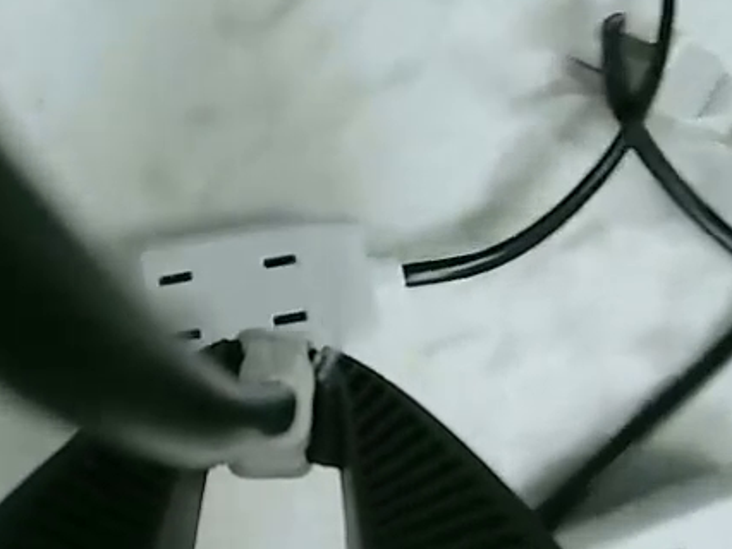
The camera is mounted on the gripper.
Q1. Need depth of the spot at pixel 100,35 from the camera. I need it in cm. Just the number.
A1. 18.0

Q2. The spot at pixel 74,493 is how far from the camera? I need it in cm. Just the number.
A2. 9.5

Q3. quick q: the spot at pixel 701,309 under 10 centimetres from the cam?
A3. Nope.

Q4. Compute the norm of the vector from the spot at pixel 90,230 to the spot at pixel 701,309. I need it in cm. Just the number.
A4. 14.1

Q5. what is distance of the spot at pixel 530,489 to the camera
I need it in cm. Just the number.
A5. 17.4

Q6. Is the spot at pixel 607,143 more distant from the camera than 26 centimetres?
A6. Nope.

Q7. I'd like the distance from the camera to the spot at pixel 90,230. I need it in cm. Just the number.
A7. 17.3

